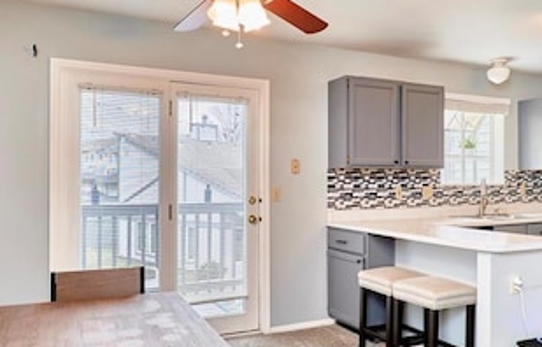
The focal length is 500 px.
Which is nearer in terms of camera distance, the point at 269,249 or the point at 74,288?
the point at 74,288

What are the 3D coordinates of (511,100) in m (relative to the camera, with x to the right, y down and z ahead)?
(2.63, -0.79, 5.32)

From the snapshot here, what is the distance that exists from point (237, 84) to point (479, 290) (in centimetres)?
234

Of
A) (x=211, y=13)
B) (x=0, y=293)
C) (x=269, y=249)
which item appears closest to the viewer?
(x=211, y=13)

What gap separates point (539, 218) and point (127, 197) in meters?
3.83

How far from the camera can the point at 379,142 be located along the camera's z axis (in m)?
4.26

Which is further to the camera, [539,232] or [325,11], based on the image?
[539,232]

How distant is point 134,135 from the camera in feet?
12.1

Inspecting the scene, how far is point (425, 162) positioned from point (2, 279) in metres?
3.38

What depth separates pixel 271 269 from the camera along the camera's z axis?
411 centimetres

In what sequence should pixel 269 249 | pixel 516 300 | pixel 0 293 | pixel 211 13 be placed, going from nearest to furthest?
pixel 211 13
pixel 516 300
pixel 0 293
pixel 269 249

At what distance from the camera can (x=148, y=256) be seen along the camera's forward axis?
3712mm

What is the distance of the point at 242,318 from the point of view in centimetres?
405

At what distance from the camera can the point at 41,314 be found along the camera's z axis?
2042mm

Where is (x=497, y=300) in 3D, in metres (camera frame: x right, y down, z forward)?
(1.25, 0.70, 2.69)

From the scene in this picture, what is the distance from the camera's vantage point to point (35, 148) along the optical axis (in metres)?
3.43

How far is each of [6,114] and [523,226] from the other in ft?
14.2

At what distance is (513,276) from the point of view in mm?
2732

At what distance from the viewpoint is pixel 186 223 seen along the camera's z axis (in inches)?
151

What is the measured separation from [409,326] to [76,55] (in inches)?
120

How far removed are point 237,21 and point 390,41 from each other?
90.7 inches

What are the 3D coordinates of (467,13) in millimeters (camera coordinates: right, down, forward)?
(1383, -1122, 3441)
